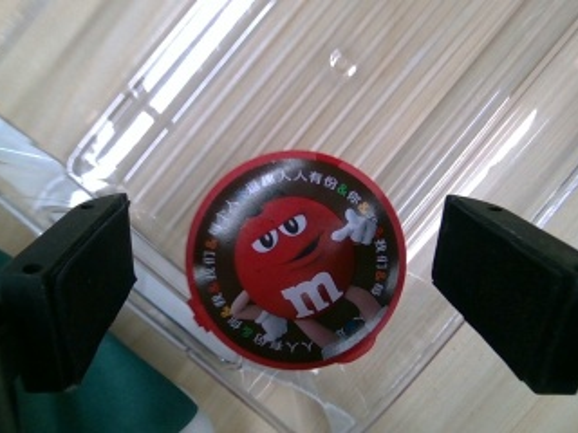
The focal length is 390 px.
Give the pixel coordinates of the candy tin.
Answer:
(293,262)

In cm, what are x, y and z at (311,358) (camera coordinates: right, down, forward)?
(0.6, 3.9, 10.8)

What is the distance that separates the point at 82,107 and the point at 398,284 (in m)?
0.170

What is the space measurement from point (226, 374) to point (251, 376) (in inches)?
0.50

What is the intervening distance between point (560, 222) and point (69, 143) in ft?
0.810

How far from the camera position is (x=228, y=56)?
7.53 inches

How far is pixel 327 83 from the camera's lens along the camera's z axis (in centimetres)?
19.5

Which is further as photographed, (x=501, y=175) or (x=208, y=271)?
(x=501, y=175)

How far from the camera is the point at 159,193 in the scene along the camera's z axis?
0.189 m

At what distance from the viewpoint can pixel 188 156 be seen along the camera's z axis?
0.625 ft

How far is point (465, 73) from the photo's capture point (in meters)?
0.200

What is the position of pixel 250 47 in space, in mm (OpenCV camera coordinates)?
(-19, -83, 192)

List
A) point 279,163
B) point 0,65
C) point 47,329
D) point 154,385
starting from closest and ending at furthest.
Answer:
point 47,329 → point 279,163 → point 154,385 → point 0,65

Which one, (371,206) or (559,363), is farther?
(371,206)

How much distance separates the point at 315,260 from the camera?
0.315 feet

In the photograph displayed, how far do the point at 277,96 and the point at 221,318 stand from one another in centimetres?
13.1

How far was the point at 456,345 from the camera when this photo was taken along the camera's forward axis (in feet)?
0.659

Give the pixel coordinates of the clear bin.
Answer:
(380, 100)

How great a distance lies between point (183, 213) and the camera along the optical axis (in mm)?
190
